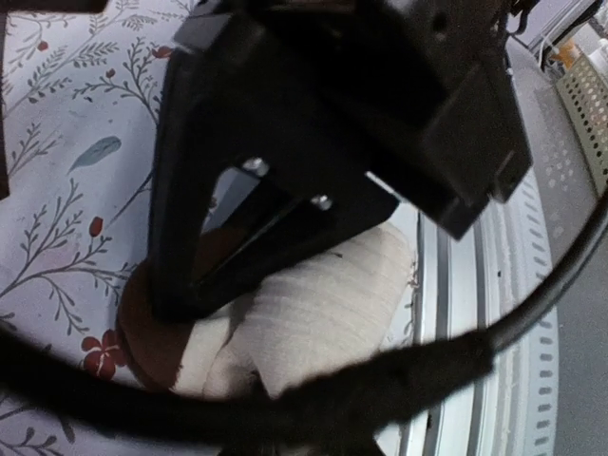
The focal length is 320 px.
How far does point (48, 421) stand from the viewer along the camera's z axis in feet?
0.243

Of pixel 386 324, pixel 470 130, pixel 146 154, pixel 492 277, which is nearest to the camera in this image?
pixel 470 130

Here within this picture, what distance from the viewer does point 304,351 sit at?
0.246 ft

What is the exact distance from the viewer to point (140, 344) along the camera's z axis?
0.080 m

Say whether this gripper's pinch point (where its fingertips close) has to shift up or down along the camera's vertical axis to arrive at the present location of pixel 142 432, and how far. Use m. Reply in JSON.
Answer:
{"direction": "down", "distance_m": 0.019}

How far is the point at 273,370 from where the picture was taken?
0.245ft

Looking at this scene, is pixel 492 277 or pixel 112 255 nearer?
pixel 112 255

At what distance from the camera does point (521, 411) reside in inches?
5.20

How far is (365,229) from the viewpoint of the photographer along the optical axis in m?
0.089

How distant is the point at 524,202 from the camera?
0.201 m

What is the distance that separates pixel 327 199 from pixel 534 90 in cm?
41.2

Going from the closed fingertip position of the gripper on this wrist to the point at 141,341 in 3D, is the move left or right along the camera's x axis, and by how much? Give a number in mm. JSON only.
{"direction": "left", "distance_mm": 46}

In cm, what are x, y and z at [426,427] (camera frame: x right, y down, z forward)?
(5.6, 9.1, 11.8)

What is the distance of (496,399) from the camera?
0.131m

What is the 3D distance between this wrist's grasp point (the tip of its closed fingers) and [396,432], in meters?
0.056

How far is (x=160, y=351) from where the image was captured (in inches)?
3.19

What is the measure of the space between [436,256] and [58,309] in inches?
6.65

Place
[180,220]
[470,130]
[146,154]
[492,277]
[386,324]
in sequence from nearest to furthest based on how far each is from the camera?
[470,130] < [180,220] < [386,324] < [146,154] < [492,277]

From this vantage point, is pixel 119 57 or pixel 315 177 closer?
pixel 315 177

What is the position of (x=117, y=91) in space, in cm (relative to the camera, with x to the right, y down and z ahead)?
(-9.0, -6.5, 13.3)

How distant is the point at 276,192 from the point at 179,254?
0.044m

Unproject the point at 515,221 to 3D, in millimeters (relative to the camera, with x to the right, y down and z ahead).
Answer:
(146, -1, 188)

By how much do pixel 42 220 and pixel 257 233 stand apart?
9.0 centimetres

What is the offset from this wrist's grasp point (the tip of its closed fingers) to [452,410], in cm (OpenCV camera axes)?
(7.1, 3.6, 2.9)

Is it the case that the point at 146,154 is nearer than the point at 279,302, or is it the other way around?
the point at 279,302

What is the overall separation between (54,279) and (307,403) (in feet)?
0.322

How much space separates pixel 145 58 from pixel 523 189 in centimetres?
27.0
